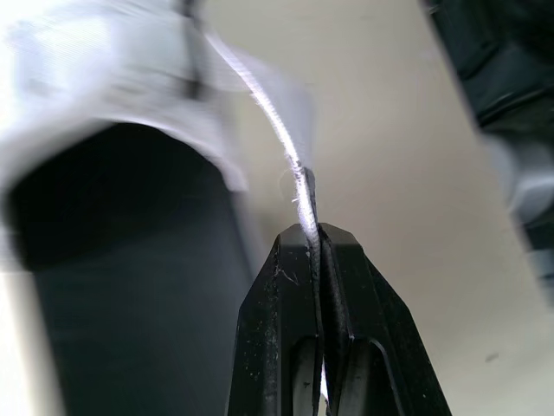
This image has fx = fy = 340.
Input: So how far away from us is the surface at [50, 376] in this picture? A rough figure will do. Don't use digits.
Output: Twelve centimetres
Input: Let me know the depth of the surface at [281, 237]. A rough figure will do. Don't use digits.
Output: Eight centimetres
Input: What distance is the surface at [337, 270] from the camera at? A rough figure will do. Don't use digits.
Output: Seven centimetres
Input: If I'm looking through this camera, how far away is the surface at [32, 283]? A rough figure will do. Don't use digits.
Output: Twelve centimetres
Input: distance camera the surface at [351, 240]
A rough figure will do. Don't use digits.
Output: Eight centimetres
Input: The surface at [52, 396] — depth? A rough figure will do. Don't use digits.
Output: Twelve centimetres
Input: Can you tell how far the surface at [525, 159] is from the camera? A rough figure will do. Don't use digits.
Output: Thirty-one centimetres
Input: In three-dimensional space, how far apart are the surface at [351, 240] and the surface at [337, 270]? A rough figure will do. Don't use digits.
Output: One centimetre
